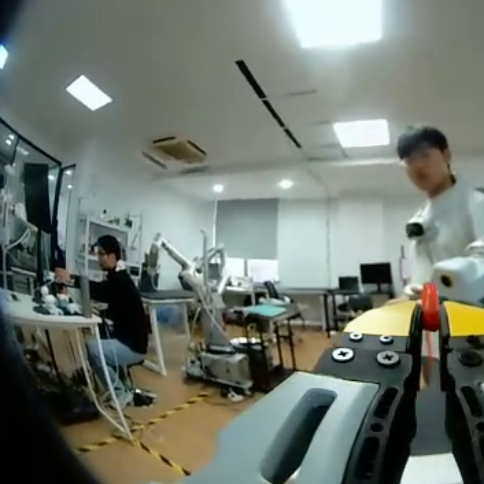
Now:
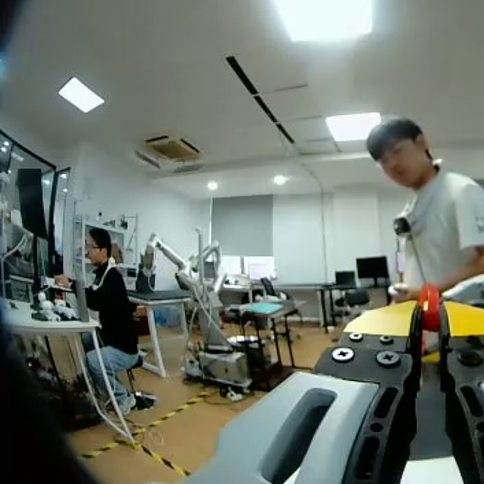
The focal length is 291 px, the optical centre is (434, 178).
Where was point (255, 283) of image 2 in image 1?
[258, 285]
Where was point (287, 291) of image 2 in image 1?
[290, 294]
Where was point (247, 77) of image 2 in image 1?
[256, 81]
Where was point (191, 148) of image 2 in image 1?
[198, 150]
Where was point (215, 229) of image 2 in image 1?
[220, 231]
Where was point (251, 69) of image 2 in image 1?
[260, 73]
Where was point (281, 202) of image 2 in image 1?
[287, 206]
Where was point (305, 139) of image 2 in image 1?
[312, 144]
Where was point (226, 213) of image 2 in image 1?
[231, 215]
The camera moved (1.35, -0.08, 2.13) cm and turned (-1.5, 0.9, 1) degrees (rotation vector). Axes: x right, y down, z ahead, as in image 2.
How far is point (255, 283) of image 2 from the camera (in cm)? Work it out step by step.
Match in image 1: (258, 285)
Lens distortion: too large to triangulate
Estimated depth ≈ 428.1 cm
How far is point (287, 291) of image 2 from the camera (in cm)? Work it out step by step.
Match in image 1: (290, 294)
Lens distortion: too large to triangulate
Estimated depth ≈ 452.6 cm
